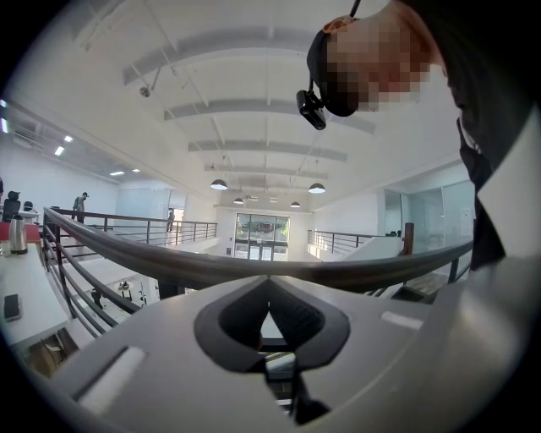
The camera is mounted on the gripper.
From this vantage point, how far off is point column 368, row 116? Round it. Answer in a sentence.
Point column 368, row 116 lies at roughly 2.0 m from the camera.
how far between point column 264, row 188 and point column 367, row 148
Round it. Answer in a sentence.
From point column 264, row 188 to point column 367, row 148 it is 4.7 m.
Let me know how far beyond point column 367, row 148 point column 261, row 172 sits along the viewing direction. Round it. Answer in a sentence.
The offset in depth of point column 261, row 172 relative to point column 367, row 148 is 2.2 m.
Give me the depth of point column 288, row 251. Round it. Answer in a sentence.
Point column 288, row 251 is at a depth of 7.3 m.
